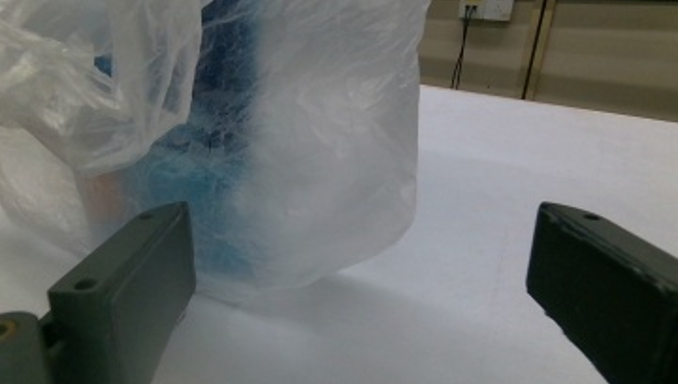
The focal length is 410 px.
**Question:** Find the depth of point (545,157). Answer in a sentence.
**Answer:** Point (545,157) has a depth from the camera of 36.7 cm.

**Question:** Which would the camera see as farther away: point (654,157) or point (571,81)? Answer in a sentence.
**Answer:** Between point (654,157) and point (571,81), the one lying at greater depth is point (571,81).

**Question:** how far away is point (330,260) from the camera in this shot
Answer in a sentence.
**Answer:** Measured from the camera, point (330,260) is 19.4 cm away.

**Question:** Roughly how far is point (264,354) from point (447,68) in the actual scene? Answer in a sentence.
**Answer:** Measured in 3D, the distance from point (264,354) to point (447,68) is 153.9 cm.

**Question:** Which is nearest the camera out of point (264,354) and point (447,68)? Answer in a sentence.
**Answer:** In the depth comparison of point (264,354) and point (447,68), the closer one is point (264,354).

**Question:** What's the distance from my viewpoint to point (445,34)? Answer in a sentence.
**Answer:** Along the camera's viewing axis, point (445,34) is 150.6 cm out.

